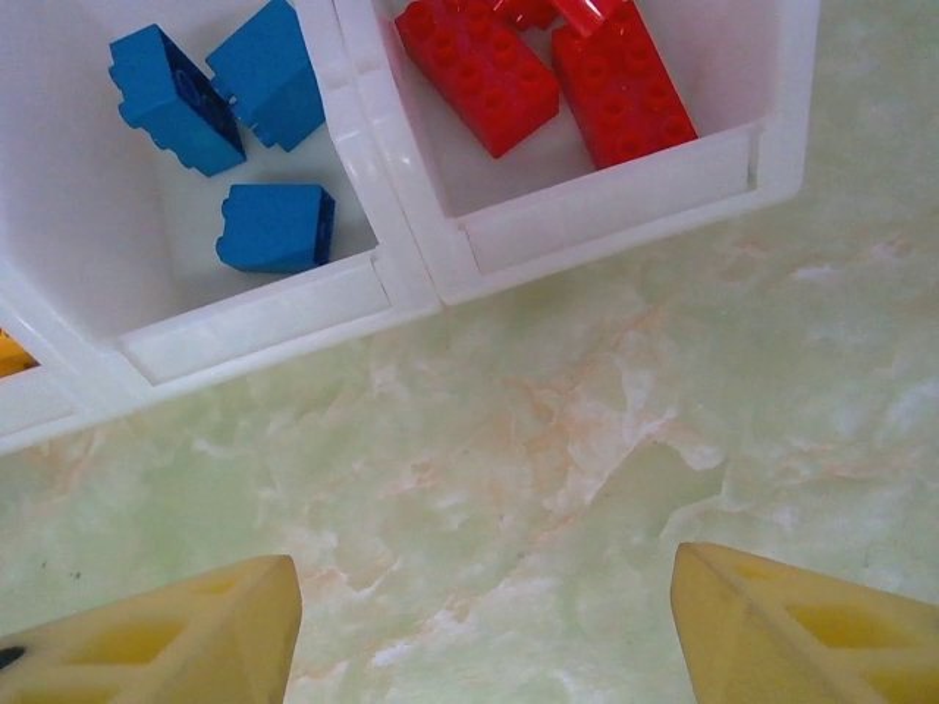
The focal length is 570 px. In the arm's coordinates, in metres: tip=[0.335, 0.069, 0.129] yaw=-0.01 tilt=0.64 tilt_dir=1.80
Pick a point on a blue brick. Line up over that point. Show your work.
Blue brick: pixel (261, 66)
Where the gripper would land: (540, 511)
Gap right in the image ≈ -0.093 m
Gap up in the image ≈ 0.165 m
Image right, in the arm's axes = (cos(yaw), sin(yaw)) = (cos(-0.01), sin(-0.01)) = (1.000, -0.010)
Image up, in the arm's axes = (-sin(yaw), cos(yaw)) = (0.010, 1.000)
Move = gap right × image right + gap up × image up = -0.093 × (1.000, -0.010) + 0.165 × (0.010, 1.000) = (-0.091, 0.166) m
New position = tip + move = (0.335, 0.069) + (-0.091, 0.166) = (0.244, 0.235) m
Length of the move = √((-0.091)² + 0.166²) = 0.189 m
Lined up before the move (within 0.02 m)? 0.189 ≥ 0.02, so no
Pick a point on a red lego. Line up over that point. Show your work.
Red lego: pixel (467, 52)
Where the gripper would land: (540, 511)
Gap right in the image ≈ -0.017 m
Gap up in the image ≈ 0.168 m
Image right, in the arm's axes = (cos(yaw), sin(yaw)) = (cos(-0.01), sin(-0.01)) = (1.000, -0.010)
Image up, in the arm's axes = (-sin(yaw), cos(yaw)) = (0.010, 1.000)
Move = gap right × image right + gap up × image up = -0.017 × (1.000, -0.010) + 0.168 × (0.010, 1.000) = (-0.015, 0.168) m
New position = tip + move = (0.335, 0.069) + (-0.015, 0.168) = (0.320, 0.237) m
Length of the move = √((-0.015)² + 0.168²) = 0.169 m
Lined up before the move (within 0.02 m)? 0.169 ≥ 0.02, so no
